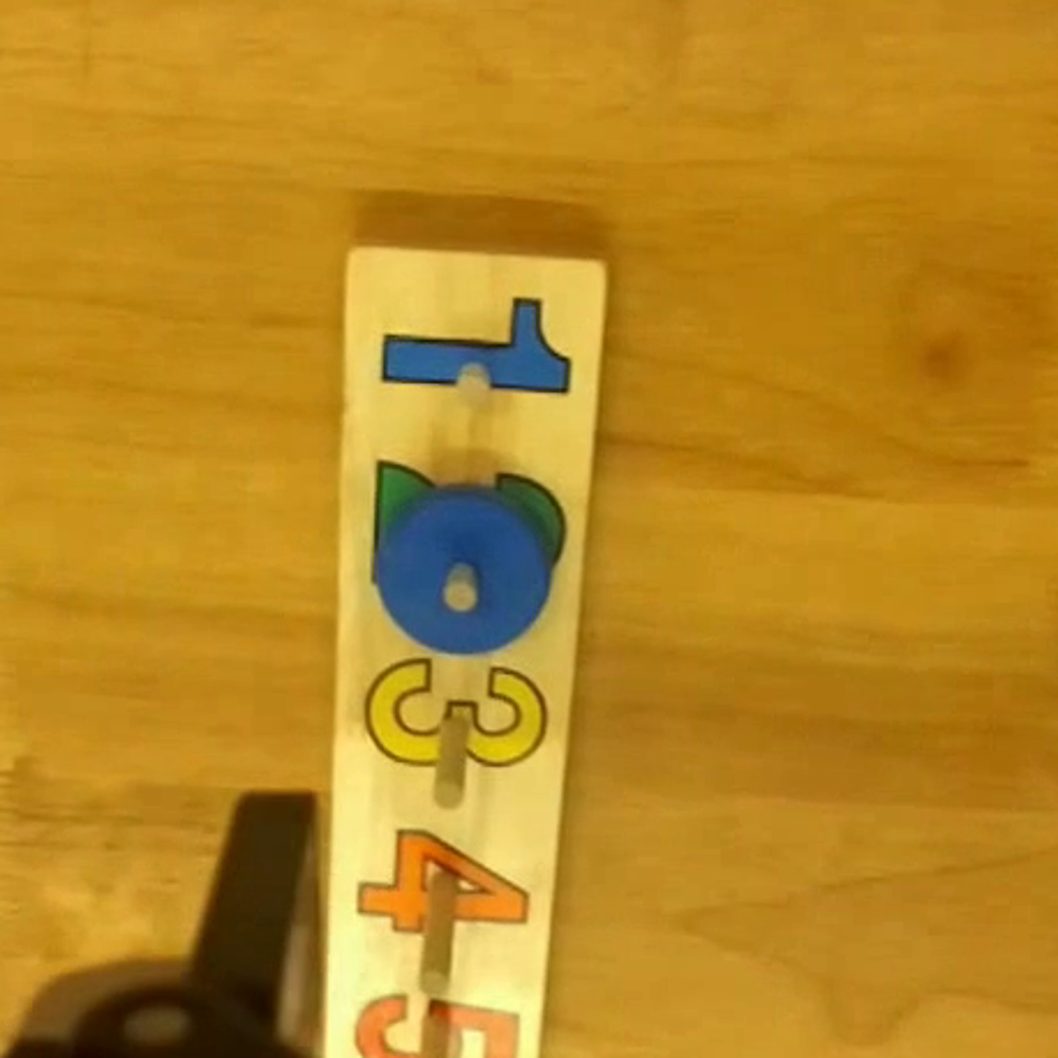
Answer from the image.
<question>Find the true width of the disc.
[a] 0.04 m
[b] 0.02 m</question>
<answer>[a] 0.04 m</answer>
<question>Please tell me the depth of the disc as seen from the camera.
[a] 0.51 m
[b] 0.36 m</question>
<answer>[b] 0.36 m</answer>
